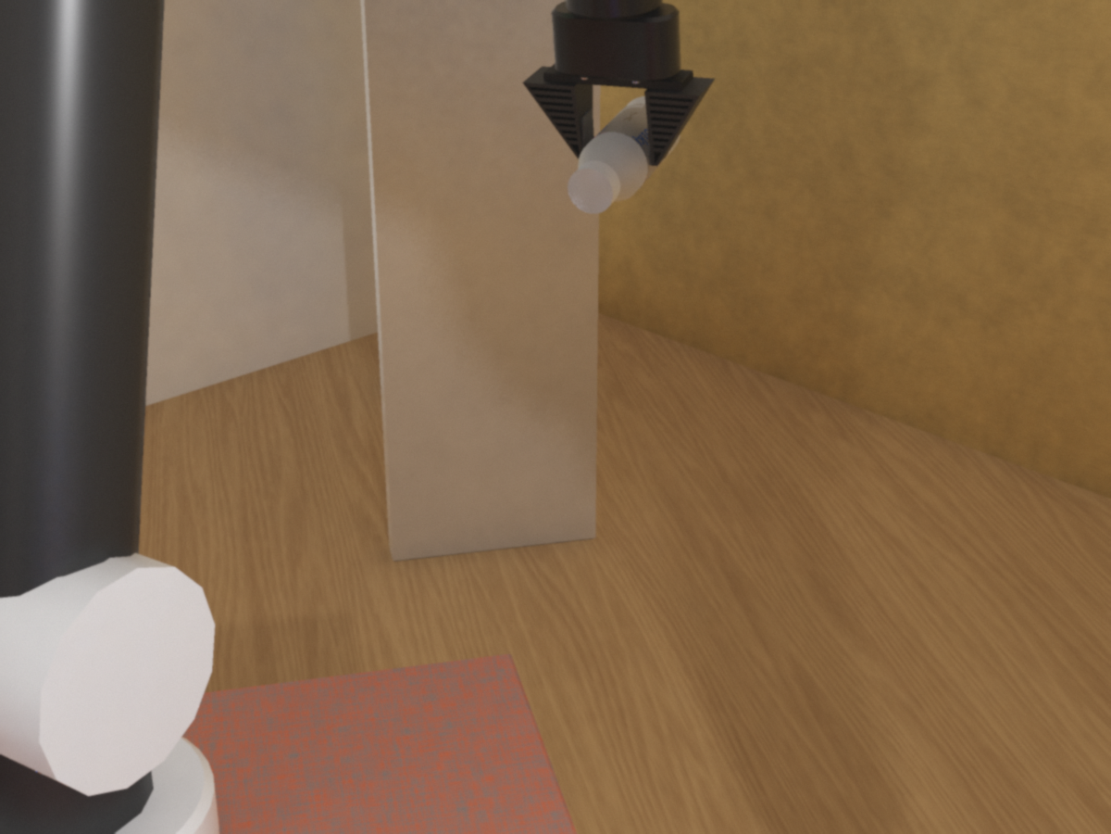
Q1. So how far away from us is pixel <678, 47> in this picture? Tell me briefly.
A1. It's about 0.95 meters away.

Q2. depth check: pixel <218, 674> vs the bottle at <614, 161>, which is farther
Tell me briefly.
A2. I think pixel <218, 674>.

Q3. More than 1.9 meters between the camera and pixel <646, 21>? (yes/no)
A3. No.

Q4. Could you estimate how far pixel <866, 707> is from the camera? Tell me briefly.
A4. The camera is 2.09 meters from pixel <866, 707>.

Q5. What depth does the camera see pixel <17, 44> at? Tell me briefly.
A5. I'd say 0.57 meters.

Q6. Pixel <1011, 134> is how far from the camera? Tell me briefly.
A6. Somewhere near 2.58 meters.

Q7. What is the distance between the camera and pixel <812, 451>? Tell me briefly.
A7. Depth: 2.81 meters.

